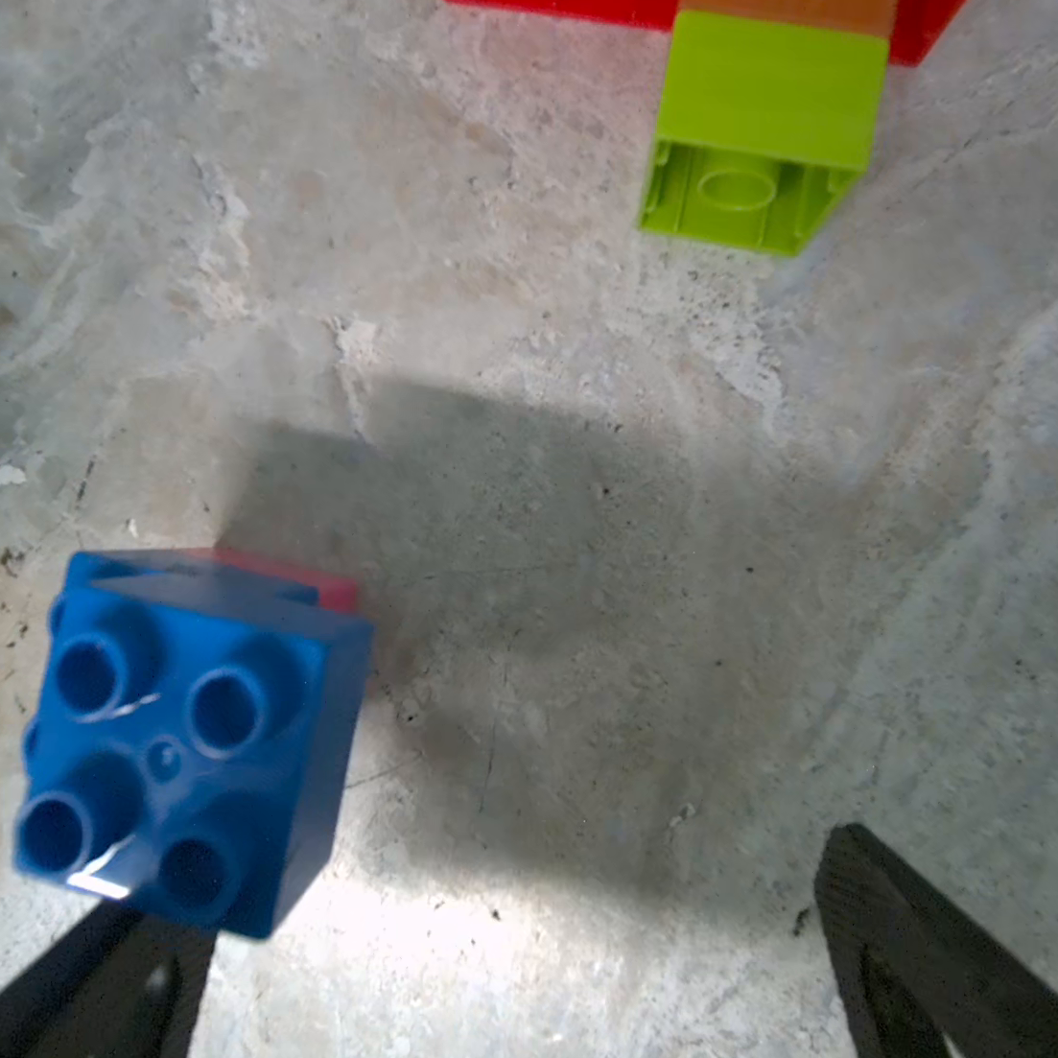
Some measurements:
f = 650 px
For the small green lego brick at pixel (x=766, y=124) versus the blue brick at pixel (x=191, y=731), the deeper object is the small green lego brick.
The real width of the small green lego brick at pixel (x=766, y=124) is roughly 32 mm.
